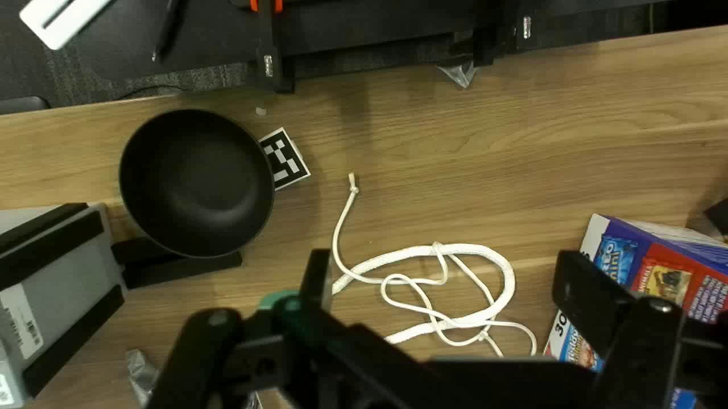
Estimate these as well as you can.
(1) Along the viewing direction, how far away is the spot at pixel (x=160, y=129)?
1: 28.0 cm 2: 47.1 cm
Solution: 2
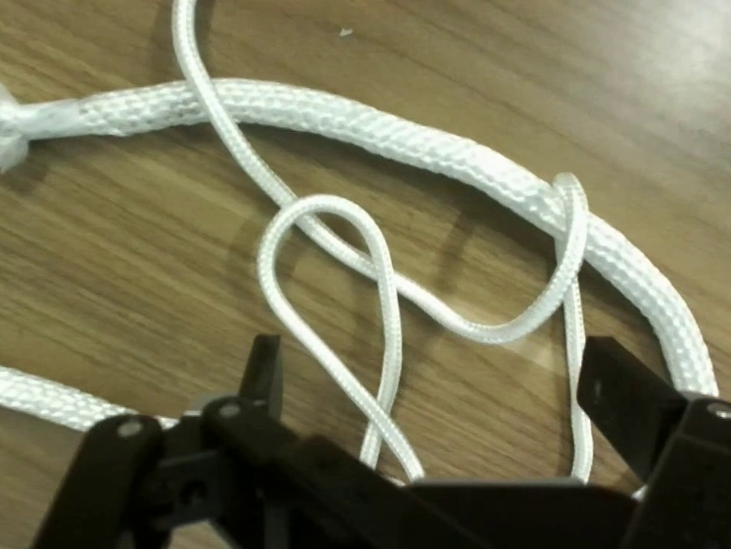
(2) Along the viewing direction, how far away is the spot at pixel (x=635, y=402)?
1: 13.8 cm 2: 8.2 cm 3: 4.9 cm 4: 2.9 cm
Solution: 1
